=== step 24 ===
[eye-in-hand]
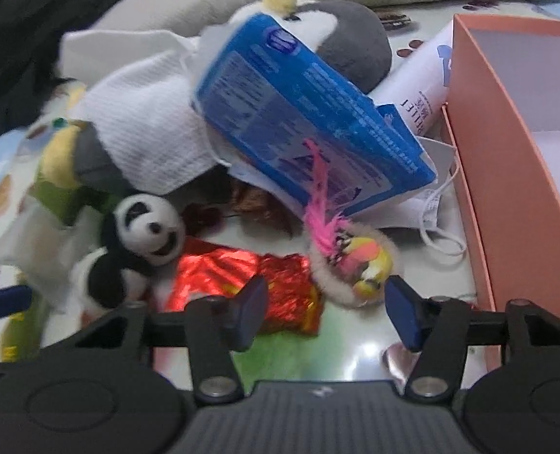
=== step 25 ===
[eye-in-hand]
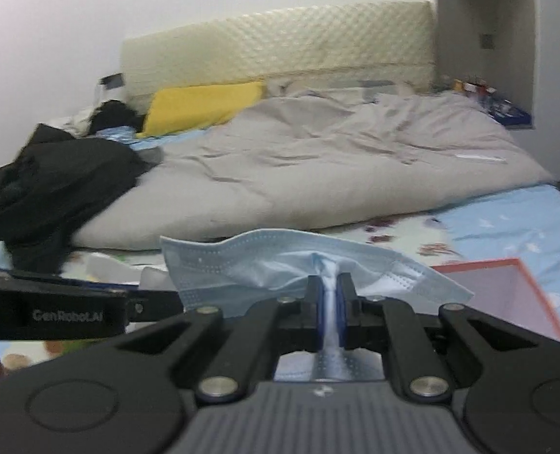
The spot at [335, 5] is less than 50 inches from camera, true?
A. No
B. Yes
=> A
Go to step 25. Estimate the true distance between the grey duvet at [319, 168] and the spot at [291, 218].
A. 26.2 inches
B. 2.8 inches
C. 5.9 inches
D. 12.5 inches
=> C
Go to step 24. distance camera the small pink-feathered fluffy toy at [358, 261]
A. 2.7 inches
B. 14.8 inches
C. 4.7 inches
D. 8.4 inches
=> D
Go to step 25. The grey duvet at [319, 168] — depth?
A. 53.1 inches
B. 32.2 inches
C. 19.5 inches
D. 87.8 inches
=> B
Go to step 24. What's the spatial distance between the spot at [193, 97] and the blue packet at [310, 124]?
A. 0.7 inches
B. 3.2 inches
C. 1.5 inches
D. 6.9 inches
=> B
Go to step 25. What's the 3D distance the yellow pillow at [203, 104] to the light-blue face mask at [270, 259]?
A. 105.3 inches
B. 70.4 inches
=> B
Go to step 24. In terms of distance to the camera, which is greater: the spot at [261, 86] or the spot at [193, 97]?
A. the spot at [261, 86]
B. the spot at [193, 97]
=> B
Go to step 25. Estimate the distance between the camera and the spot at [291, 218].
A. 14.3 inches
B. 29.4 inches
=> B
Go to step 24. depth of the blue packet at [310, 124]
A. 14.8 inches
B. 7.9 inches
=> B
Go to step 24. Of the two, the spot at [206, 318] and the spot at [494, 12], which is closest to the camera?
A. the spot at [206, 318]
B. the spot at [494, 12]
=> A
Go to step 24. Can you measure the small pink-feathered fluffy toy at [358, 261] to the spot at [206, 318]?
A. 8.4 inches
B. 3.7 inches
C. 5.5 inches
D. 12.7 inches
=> C
